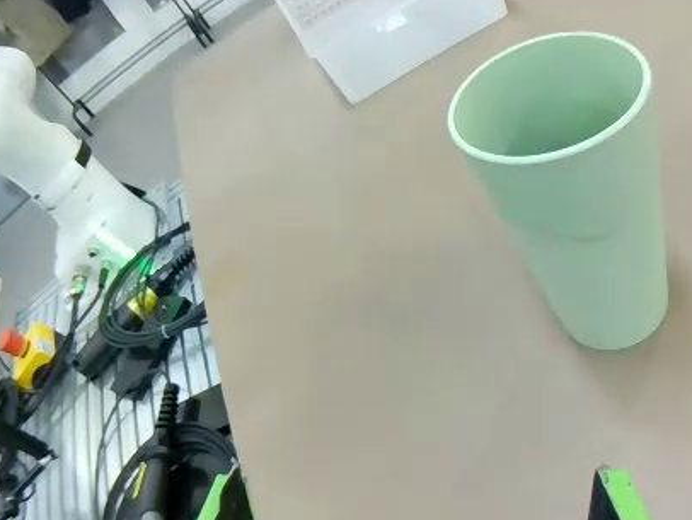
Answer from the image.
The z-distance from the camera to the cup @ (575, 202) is 22.9 cm.
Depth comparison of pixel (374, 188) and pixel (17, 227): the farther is pixel (17, 227).
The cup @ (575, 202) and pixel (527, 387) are 14.5 cm apart.
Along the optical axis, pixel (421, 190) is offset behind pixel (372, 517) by 15.6 cm.
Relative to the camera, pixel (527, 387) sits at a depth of 33.6 cm.
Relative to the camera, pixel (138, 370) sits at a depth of 75.6 cm.
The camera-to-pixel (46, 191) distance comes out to 82.6 cm.
